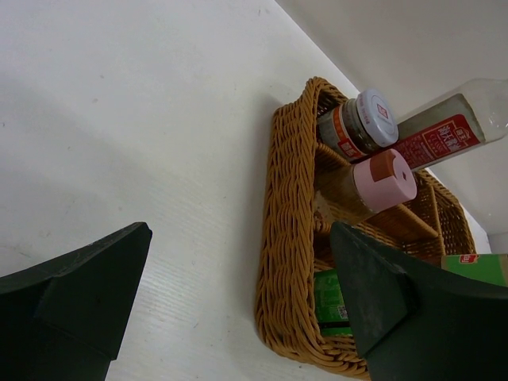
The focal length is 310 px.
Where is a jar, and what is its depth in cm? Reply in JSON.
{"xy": [362, 190], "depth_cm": 26.3}
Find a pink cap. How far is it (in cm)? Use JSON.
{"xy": [385, 182], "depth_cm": 24.9}
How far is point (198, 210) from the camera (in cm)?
25.8
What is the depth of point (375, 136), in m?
0.301
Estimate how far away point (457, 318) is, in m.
0.061
